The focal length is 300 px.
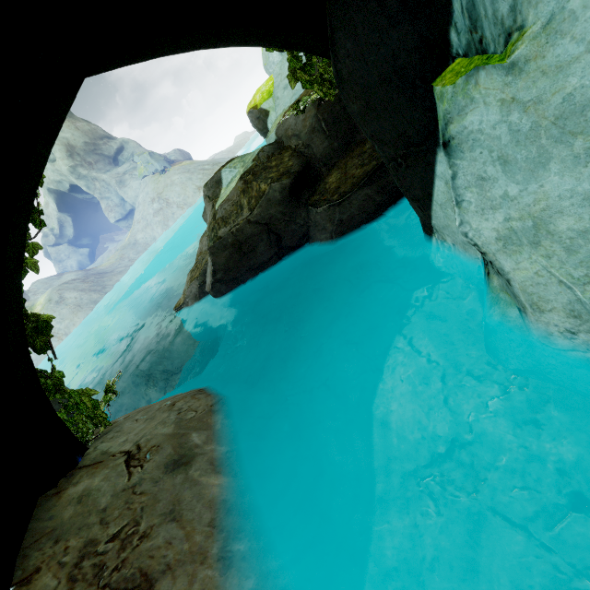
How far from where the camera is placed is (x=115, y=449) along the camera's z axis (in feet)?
12.5

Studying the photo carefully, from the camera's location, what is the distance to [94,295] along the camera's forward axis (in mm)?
34719

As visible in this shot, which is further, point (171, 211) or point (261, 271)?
point (171, 211)

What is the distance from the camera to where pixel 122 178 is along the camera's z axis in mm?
52781

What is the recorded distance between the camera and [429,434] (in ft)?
9.83

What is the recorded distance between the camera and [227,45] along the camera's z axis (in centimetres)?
338

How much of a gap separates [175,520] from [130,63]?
469 centimetres

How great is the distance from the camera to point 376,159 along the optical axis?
15.3ft

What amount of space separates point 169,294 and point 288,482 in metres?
32.8

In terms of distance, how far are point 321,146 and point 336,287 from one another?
9.13 ft

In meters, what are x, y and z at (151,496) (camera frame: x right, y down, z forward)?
(-1.52, 2.13, 3.12)

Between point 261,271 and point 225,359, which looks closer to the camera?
point 225,359

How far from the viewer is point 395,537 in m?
2.49

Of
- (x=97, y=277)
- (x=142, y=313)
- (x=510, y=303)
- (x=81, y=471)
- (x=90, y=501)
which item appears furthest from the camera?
(x=97, y=277)

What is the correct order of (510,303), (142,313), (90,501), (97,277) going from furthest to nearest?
1. (97,277)
2. (142,313)
3. (90,501)
4. (510,303)

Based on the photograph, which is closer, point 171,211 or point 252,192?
point 252,192

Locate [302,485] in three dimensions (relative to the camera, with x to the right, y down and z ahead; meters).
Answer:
(0.08, 1.99, 3.08)

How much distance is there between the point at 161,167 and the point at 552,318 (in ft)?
195

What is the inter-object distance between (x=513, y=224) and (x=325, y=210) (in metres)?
3.55

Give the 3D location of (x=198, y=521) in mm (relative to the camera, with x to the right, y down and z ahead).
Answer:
(-947, 2225, 2900)

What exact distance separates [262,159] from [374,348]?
4957mm

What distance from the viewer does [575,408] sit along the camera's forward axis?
2.42 metres

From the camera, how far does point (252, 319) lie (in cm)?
657
